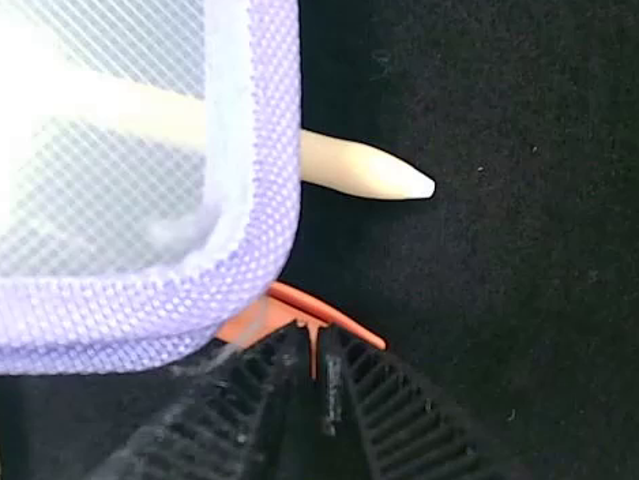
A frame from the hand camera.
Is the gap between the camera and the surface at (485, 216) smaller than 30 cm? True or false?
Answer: True.
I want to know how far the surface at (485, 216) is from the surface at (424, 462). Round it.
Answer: 7 cm.
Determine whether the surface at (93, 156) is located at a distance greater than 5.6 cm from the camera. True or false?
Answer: True.
